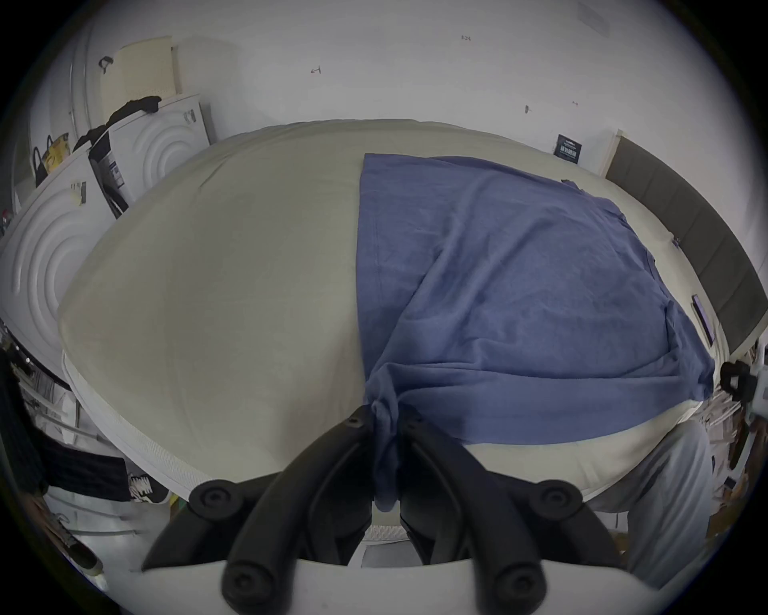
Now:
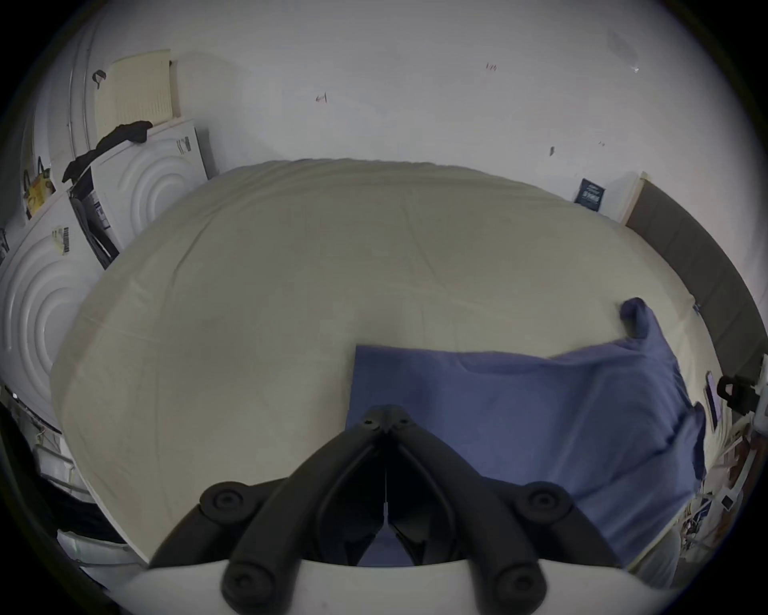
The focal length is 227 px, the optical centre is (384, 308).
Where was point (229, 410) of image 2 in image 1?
[253, 222]
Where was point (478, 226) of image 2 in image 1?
[449, 145]
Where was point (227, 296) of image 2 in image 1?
[252, 180]
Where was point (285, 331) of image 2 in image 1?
[302, 183]
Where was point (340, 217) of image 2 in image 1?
[338, 141]
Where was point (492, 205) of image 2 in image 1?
[463, 138]
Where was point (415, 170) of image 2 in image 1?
[399, 121]
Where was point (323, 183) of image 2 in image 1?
[322, 129]
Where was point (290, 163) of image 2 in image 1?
[289, 124]
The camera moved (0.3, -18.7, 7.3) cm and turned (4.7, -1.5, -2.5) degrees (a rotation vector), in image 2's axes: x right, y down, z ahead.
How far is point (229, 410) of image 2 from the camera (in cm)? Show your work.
Same point in image 1: (253, 222)
Lens distortion: too large to triangulate
Depth by eye ≈ 17.1 cm
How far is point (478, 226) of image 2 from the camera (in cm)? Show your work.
Same point in image 1: (449, 145)
Lens distortion: too large to triangulate
Depth by eye ≈ 39.3 cm
